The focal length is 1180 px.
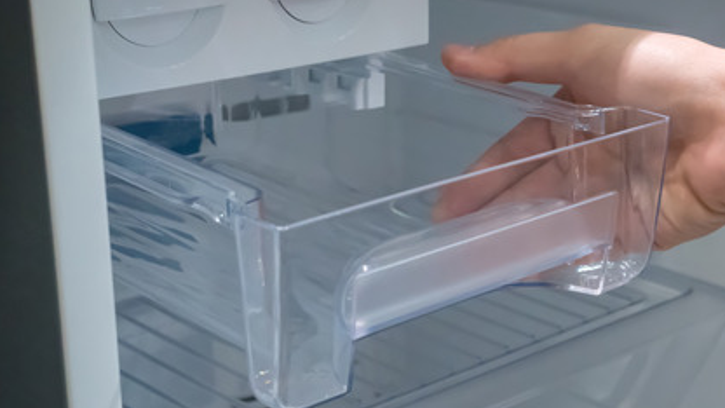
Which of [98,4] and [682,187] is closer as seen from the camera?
[98,4]

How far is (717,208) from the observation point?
0.79m

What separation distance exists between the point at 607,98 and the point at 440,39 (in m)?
0.36

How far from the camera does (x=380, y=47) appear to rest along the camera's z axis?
0.69 metres

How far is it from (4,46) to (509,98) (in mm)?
374

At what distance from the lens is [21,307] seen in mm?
440

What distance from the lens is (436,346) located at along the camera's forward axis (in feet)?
3.47

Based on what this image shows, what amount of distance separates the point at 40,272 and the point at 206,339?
57 cm

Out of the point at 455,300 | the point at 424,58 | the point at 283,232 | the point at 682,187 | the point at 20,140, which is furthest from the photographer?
the point at 424,58

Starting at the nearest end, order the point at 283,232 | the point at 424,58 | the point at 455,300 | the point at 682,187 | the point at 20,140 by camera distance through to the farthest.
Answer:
the point at 20,140
the point at 283,232
the point at 455,300
the point at 682,187
the point at 424,58

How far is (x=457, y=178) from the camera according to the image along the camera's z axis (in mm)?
597

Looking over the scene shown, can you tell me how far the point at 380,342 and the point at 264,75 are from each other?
327 millimetres

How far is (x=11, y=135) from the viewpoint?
0.42 m

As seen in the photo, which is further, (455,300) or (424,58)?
(424,58)

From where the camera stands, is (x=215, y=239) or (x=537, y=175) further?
(x=537, y=175)

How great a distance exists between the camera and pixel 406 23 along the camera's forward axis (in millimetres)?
702

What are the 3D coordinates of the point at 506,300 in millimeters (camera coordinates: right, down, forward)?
(131, 88, 1067)

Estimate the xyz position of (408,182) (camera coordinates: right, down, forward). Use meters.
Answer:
(0.04, -0.02, 0.99)

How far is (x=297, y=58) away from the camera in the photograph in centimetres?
65

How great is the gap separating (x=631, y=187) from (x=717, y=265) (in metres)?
0.41

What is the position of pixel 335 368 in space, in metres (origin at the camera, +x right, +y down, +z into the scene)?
(-0.01, 0.08, 0.58)

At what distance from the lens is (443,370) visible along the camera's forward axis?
1.02 m

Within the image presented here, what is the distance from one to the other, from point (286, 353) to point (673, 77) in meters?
0.36
